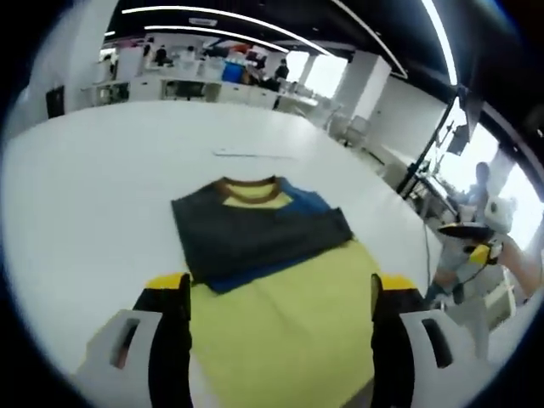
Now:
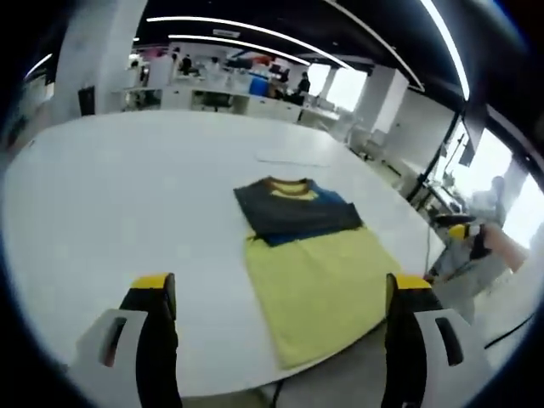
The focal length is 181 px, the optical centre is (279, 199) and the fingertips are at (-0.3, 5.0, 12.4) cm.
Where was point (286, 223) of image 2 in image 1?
[241, 251]
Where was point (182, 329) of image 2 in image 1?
out of view
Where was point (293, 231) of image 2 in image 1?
[252, 264]
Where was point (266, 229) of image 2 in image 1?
[209, 266]
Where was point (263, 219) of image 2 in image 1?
[206, 249]
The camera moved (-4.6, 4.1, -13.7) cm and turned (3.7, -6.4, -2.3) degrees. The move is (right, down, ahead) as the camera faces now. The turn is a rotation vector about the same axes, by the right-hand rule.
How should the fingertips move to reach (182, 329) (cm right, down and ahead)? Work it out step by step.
Match in image 1: out of view, so can't triangulate
Estimated depth ≈ 16.8 cm
Right of the camera ≈ -12.9 cm
Down from the camera ≈ 17.3 cm
Offset = (right, down, depth) - fingertips = (-12.9, 17.3, 16.8) - (-0.3, 5.0, 12.4) = (-12.6, 12.3, 4.4) cm
Is that point where the fingertips would close? no
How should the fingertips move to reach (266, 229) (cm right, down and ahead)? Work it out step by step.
Match in image 1: (209, 266)
Lens distortion: too large to triangulate
Estimated depth ≈ 35.3 cm
Right of the camera ≈ -2.5 cm
Down from the camera ≈ 5.7 cm
Offset = (right, down, depth) - fingertips = (-2.5, 5.7, 35.3) - (-0.3, 5.0, 12.4) = (-2.2, 0.7, 22.9) cm
Is that point where the fingertips would close? no
